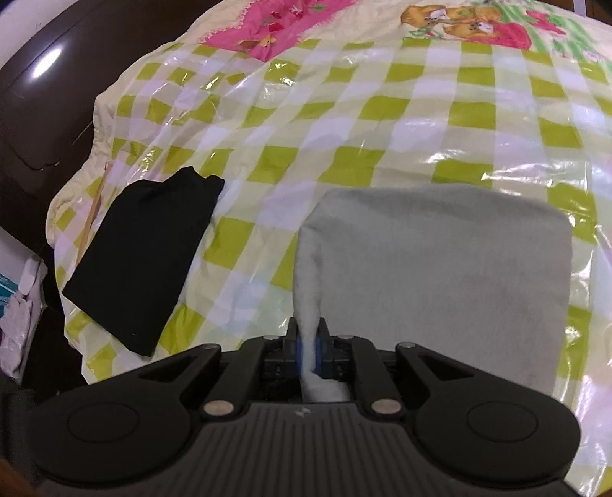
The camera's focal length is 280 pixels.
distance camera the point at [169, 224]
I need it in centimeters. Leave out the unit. 33.0
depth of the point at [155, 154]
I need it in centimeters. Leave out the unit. 47.7
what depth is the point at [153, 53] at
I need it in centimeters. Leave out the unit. 54.9
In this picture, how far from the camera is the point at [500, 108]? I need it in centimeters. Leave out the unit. 23.2
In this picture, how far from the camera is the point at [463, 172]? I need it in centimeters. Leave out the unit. 21.4
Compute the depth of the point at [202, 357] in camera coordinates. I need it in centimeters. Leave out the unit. 7.7
